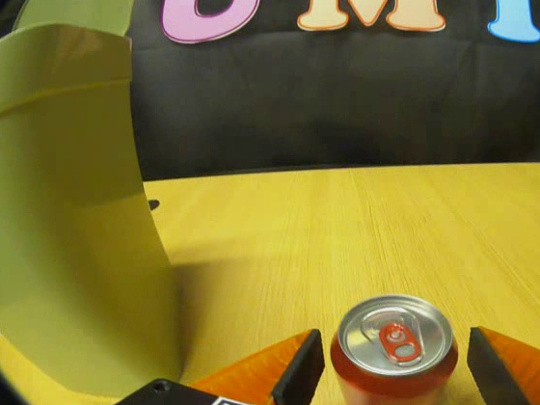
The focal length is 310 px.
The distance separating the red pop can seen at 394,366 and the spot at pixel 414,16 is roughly 719mm.
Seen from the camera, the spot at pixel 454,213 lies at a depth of 387mm.
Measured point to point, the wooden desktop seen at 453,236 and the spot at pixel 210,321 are 320mm apart.
